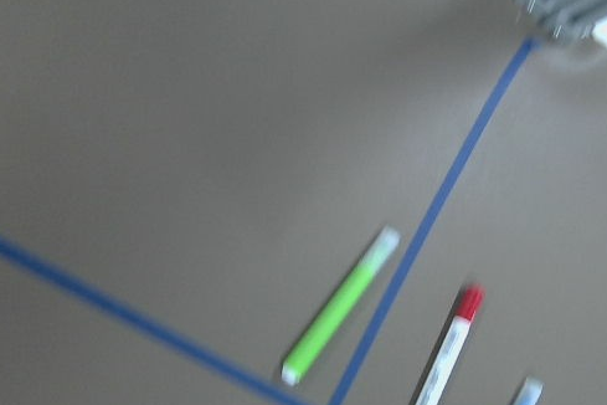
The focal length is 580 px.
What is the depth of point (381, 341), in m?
0.467
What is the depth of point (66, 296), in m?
0.384
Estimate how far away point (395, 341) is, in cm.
47.2
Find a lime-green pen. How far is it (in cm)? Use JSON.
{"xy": [303, 355], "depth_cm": 43.1}
